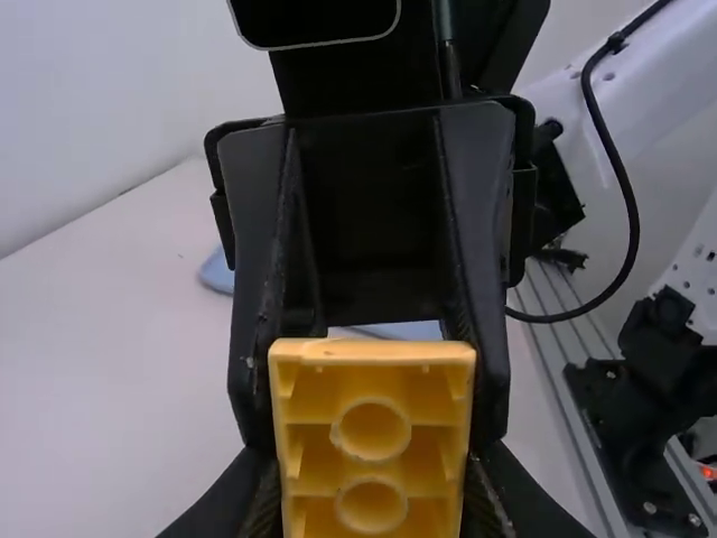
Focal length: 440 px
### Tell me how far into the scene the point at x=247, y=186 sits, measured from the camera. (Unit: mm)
Roughly 100mm

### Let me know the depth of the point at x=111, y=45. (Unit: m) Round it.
Roughly 0.60m

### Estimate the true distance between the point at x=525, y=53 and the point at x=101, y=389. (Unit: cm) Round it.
Roughly 42cm

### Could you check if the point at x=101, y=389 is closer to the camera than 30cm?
No

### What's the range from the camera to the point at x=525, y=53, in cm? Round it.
Roughly 20cm

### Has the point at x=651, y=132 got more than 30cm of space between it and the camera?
No

